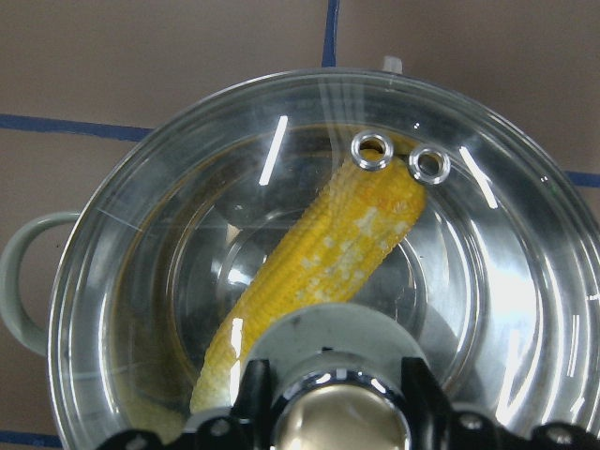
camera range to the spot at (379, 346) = 150 millimetres
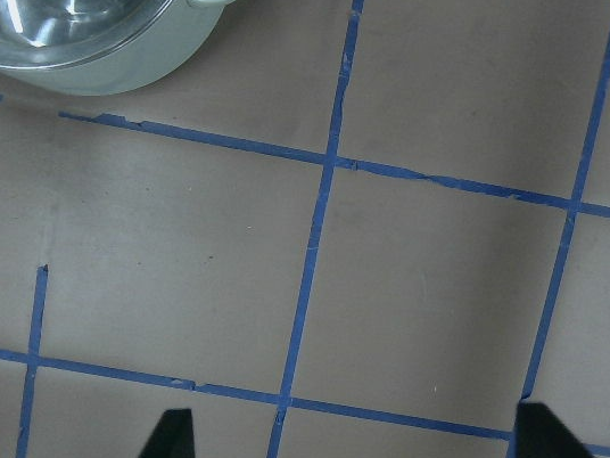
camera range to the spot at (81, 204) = 490 millimetres
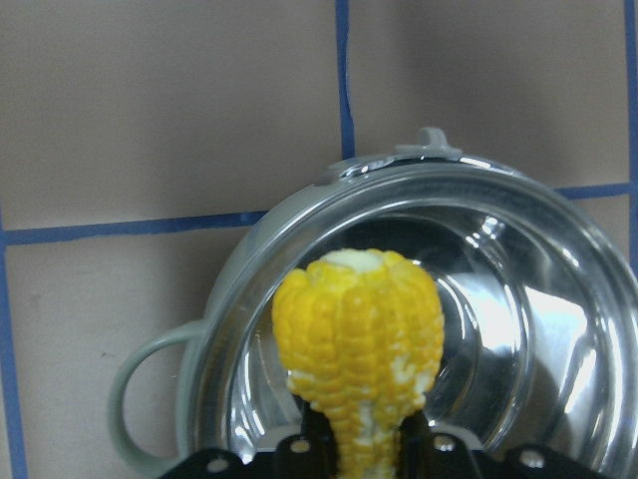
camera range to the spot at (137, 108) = 320 millimetres
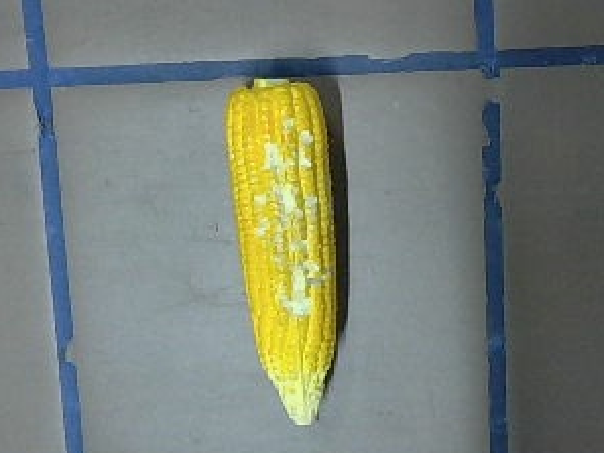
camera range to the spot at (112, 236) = 526 millimetres
